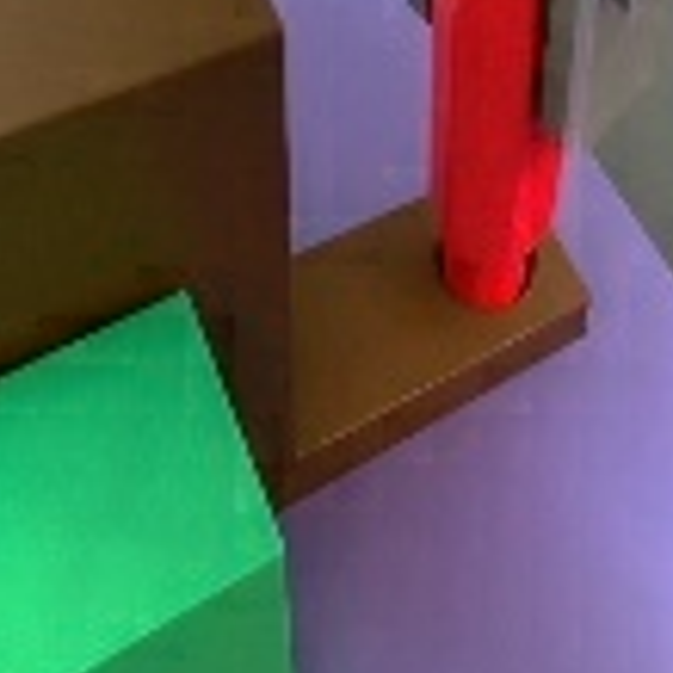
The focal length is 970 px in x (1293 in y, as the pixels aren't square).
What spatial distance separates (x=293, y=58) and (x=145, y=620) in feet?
0.471

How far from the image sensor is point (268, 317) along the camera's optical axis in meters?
0.137

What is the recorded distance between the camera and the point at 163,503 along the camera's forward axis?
0.351 feet

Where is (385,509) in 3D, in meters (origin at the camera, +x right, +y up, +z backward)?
(0.009, -0.022, -0.170)

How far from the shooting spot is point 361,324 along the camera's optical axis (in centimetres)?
17.6

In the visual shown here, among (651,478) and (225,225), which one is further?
(651,478)

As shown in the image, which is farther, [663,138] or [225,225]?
[663,138]

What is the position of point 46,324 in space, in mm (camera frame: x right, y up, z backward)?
(-33, 1, -116)

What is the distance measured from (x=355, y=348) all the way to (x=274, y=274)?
44mm

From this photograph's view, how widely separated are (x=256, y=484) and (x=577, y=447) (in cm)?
8.5

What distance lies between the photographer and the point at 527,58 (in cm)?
14.0

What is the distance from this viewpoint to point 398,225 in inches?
7.39

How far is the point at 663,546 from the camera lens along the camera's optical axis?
16.5 cm

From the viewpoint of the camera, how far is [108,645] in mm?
100

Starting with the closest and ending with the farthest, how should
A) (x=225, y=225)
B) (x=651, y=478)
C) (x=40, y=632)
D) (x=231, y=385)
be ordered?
(x=40, y=632) < (x=225, y=225) < (x=231, y=385) < (x=651, y=478)

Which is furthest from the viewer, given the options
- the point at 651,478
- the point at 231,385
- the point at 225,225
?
the point at 651,478

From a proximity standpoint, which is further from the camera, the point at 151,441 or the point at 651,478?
the point at 651,478

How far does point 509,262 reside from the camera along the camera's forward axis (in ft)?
0.552

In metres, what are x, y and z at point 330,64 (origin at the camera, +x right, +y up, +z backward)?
(-0.001, 0.048, -0.225)

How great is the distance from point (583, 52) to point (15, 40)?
70 millimetres

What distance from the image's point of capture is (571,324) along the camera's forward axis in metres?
0.182

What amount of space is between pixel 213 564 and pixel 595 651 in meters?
0.079

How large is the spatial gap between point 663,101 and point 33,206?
24.3 centimetres
